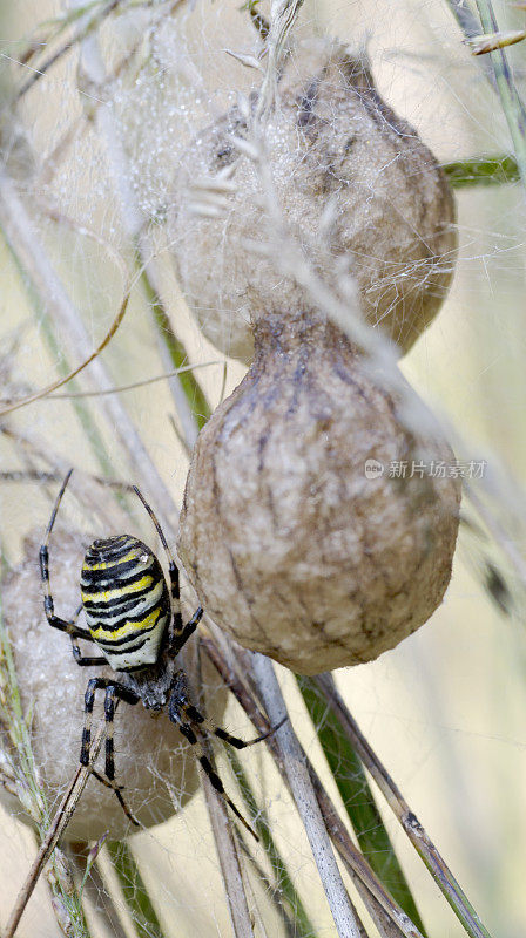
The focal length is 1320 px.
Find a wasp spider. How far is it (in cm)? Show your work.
Position in the image: (135, 641)
Edge pixels: (68, 473), (255, 835)
Size in the image = √((255 - 68)² + (835 - 473)²) = 407 px
Physical size ≈ 3.5 cm
Distance from the camera = focal length · physical size / size in the image = 1320 · 3.5 / 407 = 11.4 cm
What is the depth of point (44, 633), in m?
0.12
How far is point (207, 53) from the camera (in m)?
0.11
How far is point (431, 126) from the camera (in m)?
0.10
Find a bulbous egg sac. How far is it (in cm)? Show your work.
Position in the image: (316, 507)
Edge pixels: (291, 317), (337, 665)
Size in the image = √((337 - 291)² + (665 - 317)²) = 351 px
Physical size ≈ 2.5 cm
Distance from the camera = focal length · physical size / size in the image = 1320 · 2.5 / 351 = 9.4 cm
